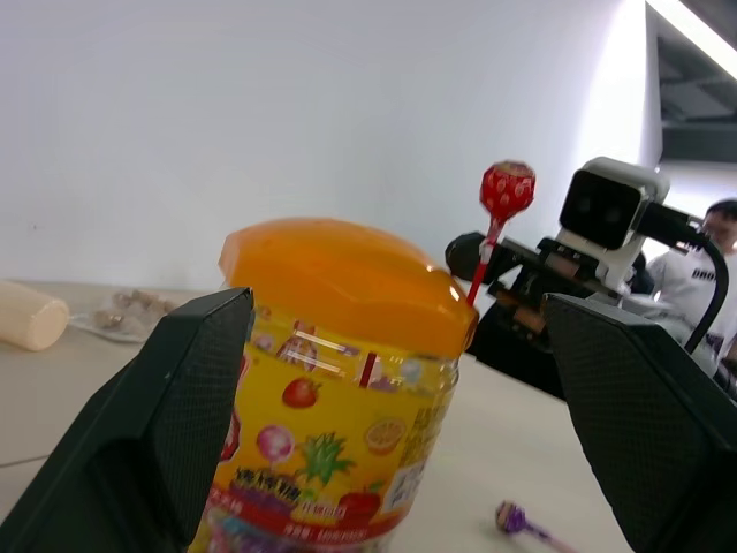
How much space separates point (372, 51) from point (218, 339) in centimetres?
88.4

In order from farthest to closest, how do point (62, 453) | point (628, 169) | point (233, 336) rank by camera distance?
point (628, 169) → point (233, 336) → point (62, 453)

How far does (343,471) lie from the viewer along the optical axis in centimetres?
16.8

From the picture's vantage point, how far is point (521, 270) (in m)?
0.27

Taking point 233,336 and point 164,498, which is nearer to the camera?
point 164,498

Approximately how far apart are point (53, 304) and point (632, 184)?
0.48 metres

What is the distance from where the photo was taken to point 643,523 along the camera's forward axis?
6.8cm

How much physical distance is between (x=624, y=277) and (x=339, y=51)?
714 millimetres

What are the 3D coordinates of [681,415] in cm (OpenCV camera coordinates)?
(4.1, 1.8, 6.0)

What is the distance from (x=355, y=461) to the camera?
169mm

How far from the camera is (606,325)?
76 mm

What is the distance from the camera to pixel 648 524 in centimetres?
6.7

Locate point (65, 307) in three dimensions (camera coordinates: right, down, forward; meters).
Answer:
(-0.298, 0.028, 0.440)

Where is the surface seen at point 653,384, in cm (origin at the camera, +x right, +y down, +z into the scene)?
(4.1, 1.5, 6.4)

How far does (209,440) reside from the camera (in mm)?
74

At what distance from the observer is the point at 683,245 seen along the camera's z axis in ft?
0.79

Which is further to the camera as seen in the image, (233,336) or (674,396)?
(233,336)

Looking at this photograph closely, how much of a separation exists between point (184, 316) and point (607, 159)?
25.9cm

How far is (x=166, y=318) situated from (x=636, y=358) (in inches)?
2.93

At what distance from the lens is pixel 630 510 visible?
0.232 feet

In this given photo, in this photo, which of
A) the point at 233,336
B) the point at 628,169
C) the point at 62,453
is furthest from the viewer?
the point at 628,169

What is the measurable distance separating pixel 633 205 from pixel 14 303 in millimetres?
502
